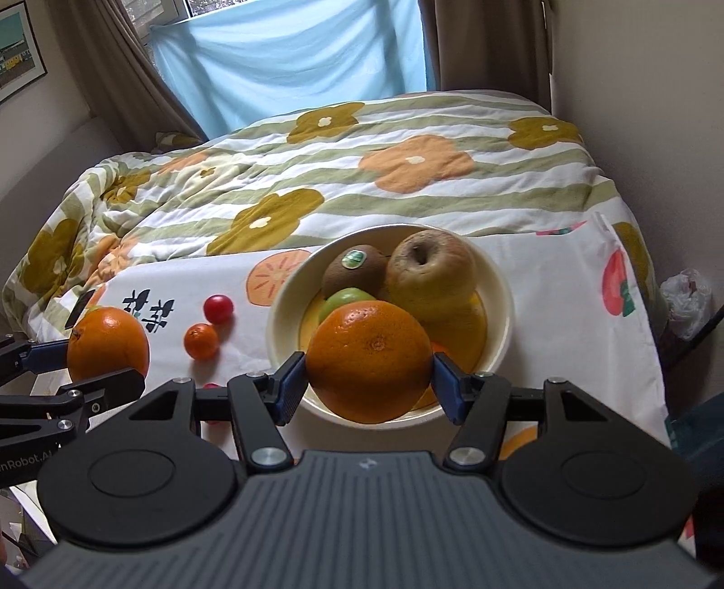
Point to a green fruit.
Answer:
(345, 300)

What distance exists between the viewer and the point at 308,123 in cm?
111.8

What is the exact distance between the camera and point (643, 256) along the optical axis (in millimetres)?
462

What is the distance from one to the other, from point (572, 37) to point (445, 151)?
70.2 cm

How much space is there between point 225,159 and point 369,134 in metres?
0.526

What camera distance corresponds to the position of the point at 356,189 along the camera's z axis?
0.769 m

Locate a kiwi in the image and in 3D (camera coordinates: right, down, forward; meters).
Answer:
[354, 270], at (-0.010, -0.007, 0.288)

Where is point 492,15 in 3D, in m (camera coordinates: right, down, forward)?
(0.493, -1.023, 0.945)

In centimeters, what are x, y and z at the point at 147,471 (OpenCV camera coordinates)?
(-4.0, 3.5, 4.4)

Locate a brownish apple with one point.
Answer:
(431, 271)

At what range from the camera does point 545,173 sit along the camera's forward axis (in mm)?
664

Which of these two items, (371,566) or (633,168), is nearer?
(371,566)

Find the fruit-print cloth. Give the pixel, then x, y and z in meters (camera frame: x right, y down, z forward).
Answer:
(556, 281), at (0.180, 0.003, 0.283)

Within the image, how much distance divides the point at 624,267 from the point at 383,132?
85.9cm

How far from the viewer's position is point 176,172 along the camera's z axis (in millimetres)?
1072

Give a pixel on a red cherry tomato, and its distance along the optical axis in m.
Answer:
[218,308], 0.323 m

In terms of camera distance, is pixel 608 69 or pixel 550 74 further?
pixel 550 74

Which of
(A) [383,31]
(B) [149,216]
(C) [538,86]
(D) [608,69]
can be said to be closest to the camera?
(D) [608,69]

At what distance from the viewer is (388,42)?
1228 mm

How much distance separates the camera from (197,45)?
3.905 ft

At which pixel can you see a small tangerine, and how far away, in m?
(201, 340), 0.292 m

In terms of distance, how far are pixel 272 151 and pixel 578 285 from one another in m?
1.046

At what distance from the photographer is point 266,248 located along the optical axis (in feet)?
2.202
